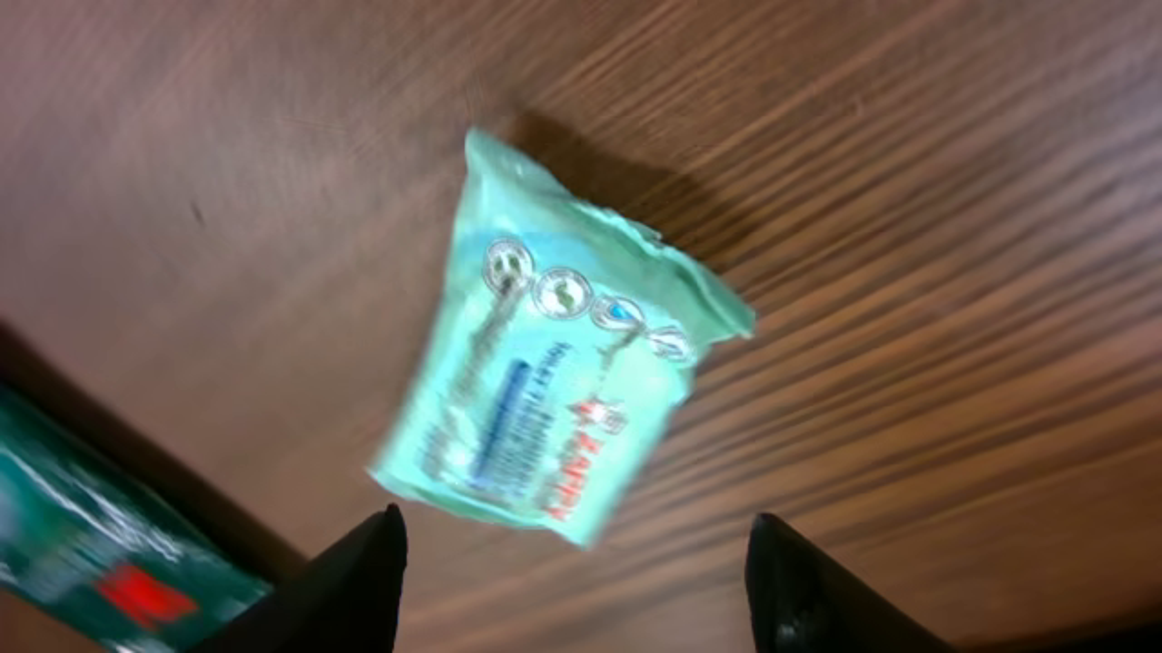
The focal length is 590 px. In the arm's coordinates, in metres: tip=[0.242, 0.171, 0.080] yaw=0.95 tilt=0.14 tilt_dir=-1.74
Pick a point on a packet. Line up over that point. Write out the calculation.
Packet: pixel (587, 314)
Where the gripper would land: (609, 343)
Gap right in the picture ≈ -0.006 m
Gap up in the picture ≈ 0.008 m
Picture right, in the arm's axes = (cos(yaw), sin(yaw)) = (cos(0.95), sin(0.95)) = (0.582, 0.813)
Picture up, in the arm's axes = (-sin(yaw), cos(yaw)) = (-0.813, 0.582)
Move = gap right × picture right + gap up × picture up = -0.006 × (0.582, 0.813) + 0.008 × (-0.813, 0.582) = (-0.010, 0.000) m
New position = tip + move = (0.242, 0.171) + (-0.010, 0.000) = (0.232, 0.171) m
Length of the move = √((-0.010)² + 0.000²) = 0.010 m
Lined up to begin with (within 0.02 m)? 0.010 < 0.02, so yes
